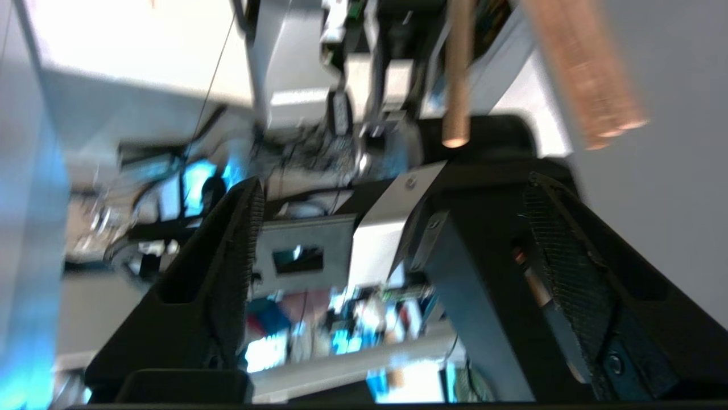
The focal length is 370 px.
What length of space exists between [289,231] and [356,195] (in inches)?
2.91

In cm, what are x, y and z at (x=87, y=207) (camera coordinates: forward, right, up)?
(162.3, -121.0, 0.8)

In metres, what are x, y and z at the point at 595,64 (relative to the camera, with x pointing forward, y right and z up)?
(0.145, 0.092, 0.057)

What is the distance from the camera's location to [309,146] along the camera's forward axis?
4.542ft

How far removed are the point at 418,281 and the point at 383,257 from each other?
0.126 metres

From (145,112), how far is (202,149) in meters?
0.247

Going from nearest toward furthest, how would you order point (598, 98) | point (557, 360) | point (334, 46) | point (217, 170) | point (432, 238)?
point (598, 98), point (557, 360), point (432, 238), point (334, 46), point (217, 170)

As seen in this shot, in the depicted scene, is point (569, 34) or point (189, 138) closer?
point (569, 34)

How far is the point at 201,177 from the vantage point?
1492 millimetres

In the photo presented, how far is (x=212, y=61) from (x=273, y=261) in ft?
2.433

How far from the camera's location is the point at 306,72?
667mm

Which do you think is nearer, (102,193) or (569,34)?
(569,34)

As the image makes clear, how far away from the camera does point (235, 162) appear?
1.426 metres

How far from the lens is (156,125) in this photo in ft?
3.764

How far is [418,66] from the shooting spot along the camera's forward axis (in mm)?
695

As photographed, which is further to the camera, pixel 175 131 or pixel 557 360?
pixel 175 131

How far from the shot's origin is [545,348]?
0.979 feet

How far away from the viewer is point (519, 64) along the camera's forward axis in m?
0.728

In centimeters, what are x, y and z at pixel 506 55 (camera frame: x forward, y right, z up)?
(68.8, 26.8, 28.7)

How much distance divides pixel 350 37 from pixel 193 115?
657mm

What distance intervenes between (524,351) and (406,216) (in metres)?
0.153

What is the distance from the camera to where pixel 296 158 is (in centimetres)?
145.6

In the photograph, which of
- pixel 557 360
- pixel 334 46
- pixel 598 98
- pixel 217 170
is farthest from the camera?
pixel 217 170
